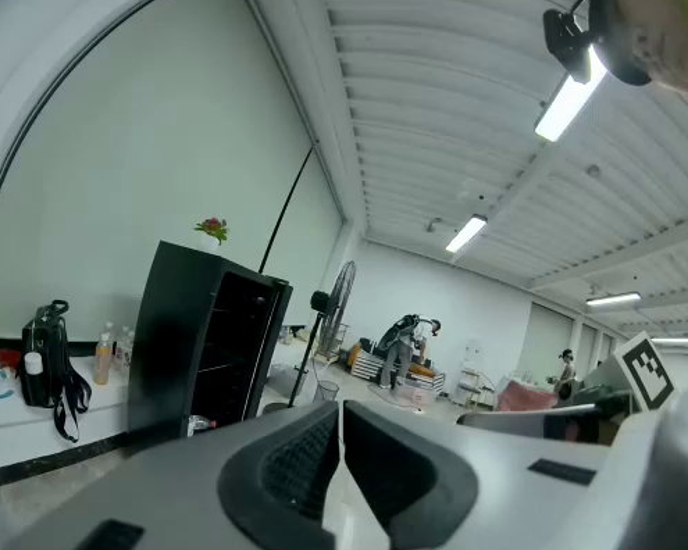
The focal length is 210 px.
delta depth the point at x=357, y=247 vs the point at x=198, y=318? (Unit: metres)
3.98 m
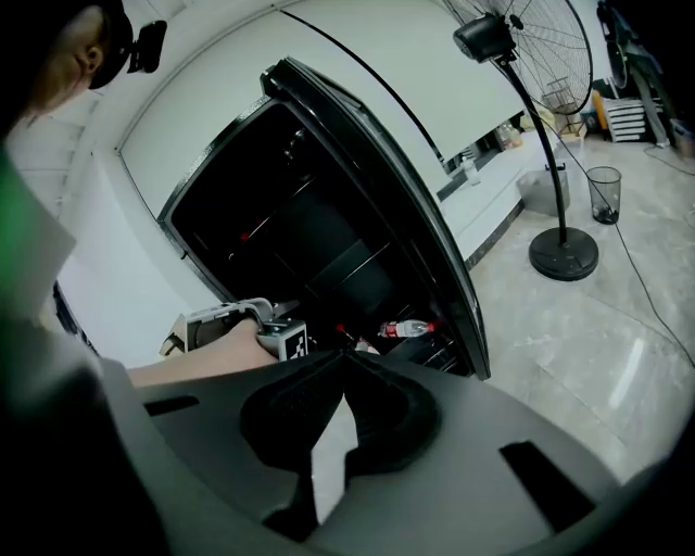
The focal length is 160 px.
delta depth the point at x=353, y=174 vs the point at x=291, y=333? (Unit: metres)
0.10 m
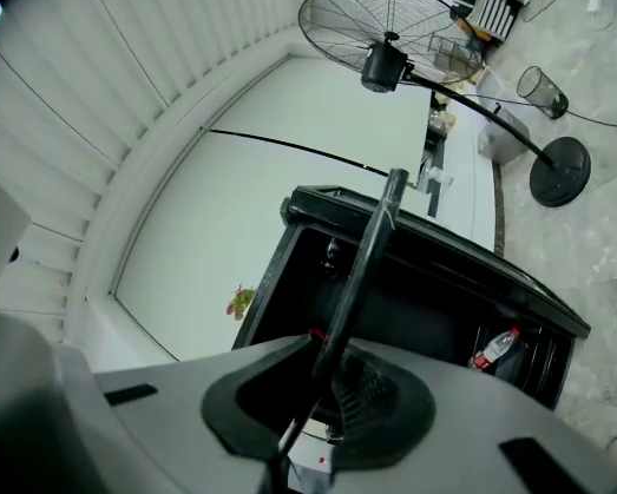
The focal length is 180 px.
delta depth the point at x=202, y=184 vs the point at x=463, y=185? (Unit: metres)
0.36 m
